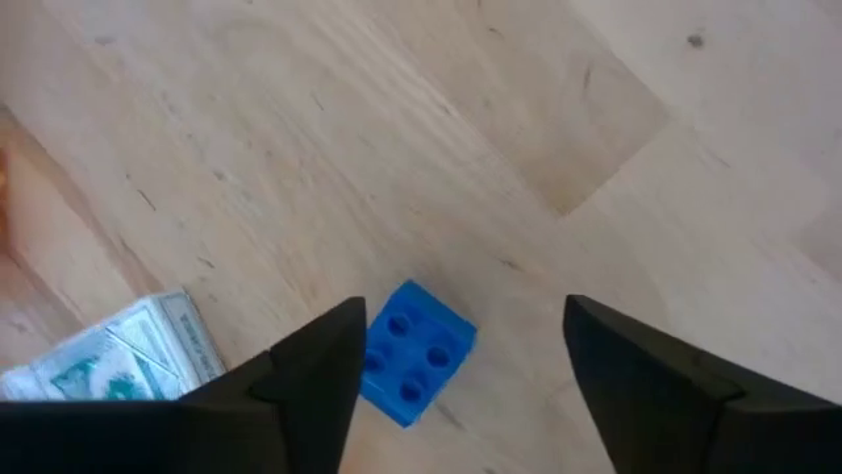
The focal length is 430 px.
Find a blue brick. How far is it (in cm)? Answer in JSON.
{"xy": [415, 349], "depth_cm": 13.1}
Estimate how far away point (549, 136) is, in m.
0.14
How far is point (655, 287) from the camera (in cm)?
13.7
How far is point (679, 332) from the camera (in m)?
0.14
